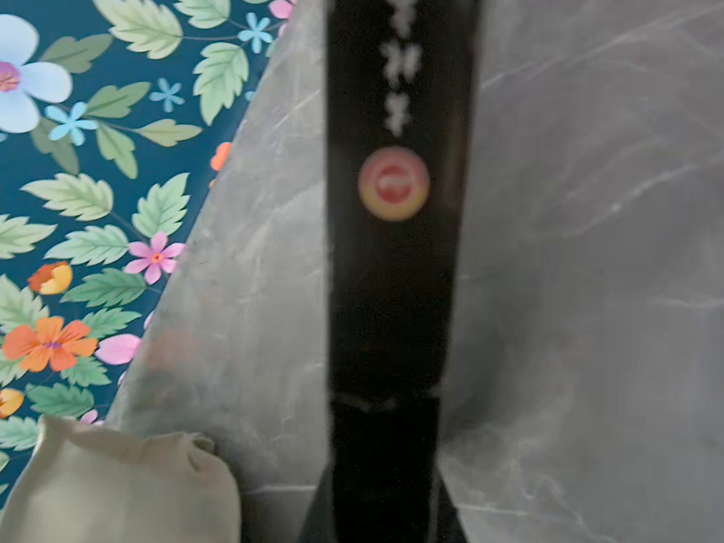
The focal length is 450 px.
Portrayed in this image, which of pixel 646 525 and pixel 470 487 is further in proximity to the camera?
pixel 470 487

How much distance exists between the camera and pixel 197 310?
434mm

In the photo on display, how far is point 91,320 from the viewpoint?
0.497m

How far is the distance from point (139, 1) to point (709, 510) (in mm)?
457

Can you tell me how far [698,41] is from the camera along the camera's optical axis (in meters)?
0.176

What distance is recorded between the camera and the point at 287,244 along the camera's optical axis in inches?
13.80

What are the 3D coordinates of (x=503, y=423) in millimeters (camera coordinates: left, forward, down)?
(-65, 212, 64)

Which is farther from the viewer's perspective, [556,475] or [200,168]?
[200,168]

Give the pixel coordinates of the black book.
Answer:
[401,254]

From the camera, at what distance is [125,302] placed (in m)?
0.505

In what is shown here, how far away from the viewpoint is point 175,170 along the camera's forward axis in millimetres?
450

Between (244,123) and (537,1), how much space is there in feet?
0.921

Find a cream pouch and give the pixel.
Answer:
(108, 533)

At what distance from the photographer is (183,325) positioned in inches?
17.66

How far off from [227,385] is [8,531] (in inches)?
5.93

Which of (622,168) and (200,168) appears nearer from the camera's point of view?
(622,168)

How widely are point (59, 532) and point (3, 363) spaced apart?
287mm

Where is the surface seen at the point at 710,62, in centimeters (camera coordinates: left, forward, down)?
(-13.9, 17.2, -7.8)

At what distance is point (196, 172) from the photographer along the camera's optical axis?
0.462 meters
